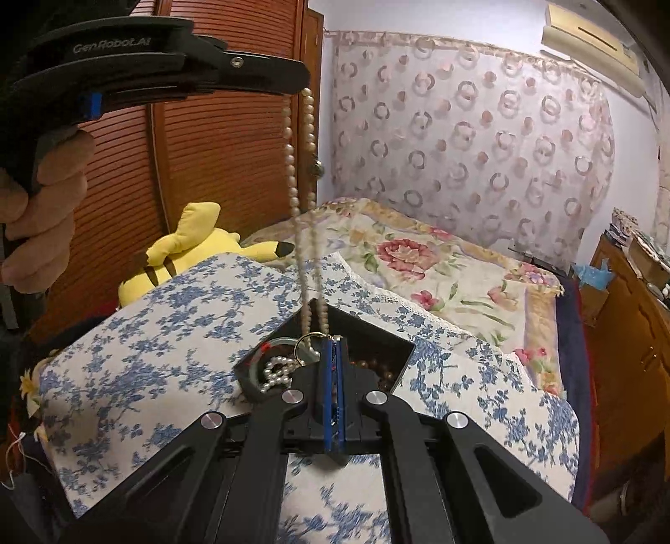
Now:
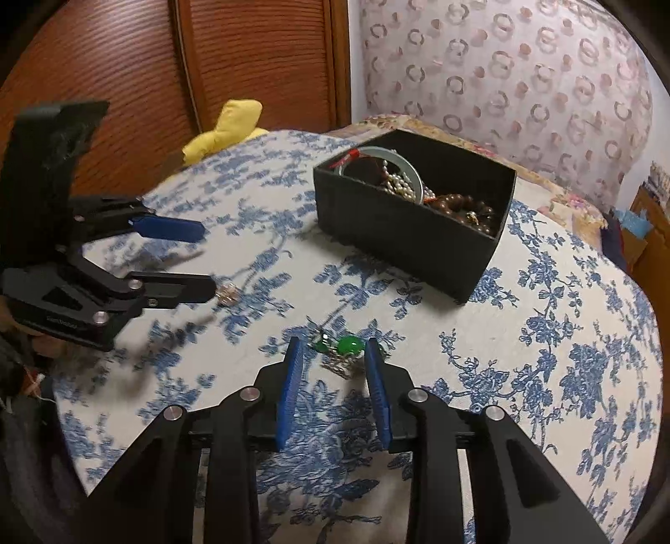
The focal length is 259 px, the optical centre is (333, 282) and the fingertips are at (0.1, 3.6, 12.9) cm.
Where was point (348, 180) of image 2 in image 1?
[252, 384]
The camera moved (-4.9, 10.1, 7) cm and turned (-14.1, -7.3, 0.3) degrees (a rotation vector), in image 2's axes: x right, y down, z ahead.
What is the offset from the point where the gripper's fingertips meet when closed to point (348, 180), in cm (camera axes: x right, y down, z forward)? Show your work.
Same point in image 1: (252, 384)
Lens distortion: too large to triangulate
Depth by eye ≈ 15.2 cm
Right of the camera ≈ 0.9 cm
Down from the camera ≈ -6.4 cm
From the fingertips = (right, down, depth) - fingertips = (0.9, -6.4, 15.2) - (0.1, 3.6, 12.9) = (0.8, -10.0, 2.3) cm
Between the fingers? no
